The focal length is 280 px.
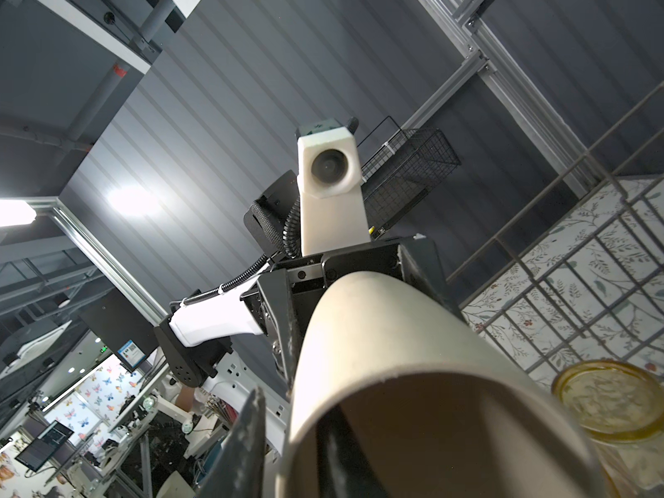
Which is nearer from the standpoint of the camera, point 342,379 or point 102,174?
point 342,379

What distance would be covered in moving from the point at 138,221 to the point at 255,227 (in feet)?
2.030

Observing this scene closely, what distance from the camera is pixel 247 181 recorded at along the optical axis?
27.66 inches

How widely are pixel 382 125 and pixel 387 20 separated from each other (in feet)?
0.716

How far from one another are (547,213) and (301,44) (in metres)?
0.718

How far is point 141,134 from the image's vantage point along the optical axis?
659 mm

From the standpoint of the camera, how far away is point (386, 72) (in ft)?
2.245

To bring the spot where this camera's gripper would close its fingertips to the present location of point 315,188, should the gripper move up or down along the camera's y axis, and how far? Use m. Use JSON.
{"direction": "up", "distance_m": 0.084}

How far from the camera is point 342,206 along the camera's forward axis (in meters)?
0.203

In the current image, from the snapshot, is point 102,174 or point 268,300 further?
point 102,174

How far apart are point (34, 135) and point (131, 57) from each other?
1.054m

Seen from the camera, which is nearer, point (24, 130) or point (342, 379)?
point (342, 379)

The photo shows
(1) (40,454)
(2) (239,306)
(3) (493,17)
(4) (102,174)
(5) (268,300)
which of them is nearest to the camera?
(5) (268,300)

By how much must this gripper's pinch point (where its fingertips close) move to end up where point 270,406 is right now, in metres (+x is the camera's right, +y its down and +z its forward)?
(-0.094, 0.206, 0.384)

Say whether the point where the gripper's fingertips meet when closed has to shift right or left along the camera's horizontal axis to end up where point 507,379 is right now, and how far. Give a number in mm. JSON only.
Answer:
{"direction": "right", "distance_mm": 53}

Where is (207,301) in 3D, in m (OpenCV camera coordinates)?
(-0.183, 0.071, 0.387)

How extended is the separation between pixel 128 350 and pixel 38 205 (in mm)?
449

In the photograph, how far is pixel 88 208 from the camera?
0.681m

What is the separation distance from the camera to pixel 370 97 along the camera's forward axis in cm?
69.2

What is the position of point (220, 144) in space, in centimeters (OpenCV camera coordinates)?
(-28.9, -25.4, 68.1)

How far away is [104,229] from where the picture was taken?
69.5 centimetres

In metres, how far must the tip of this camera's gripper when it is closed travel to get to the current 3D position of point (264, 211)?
0.191

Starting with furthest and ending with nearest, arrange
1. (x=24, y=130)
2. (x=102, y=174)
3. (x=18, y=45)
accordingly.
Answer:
(x=24, y=130)
(x=18, y=45)
(x=102, y=174)

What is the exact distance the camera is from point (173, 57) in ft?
2.082

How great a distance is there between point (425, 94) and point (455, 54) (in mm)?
101

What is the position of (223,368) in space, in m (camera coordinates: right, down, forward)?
(-0.188, 0.192, 0.461)

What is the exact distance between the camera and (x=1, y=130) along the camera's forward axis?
1718 mm
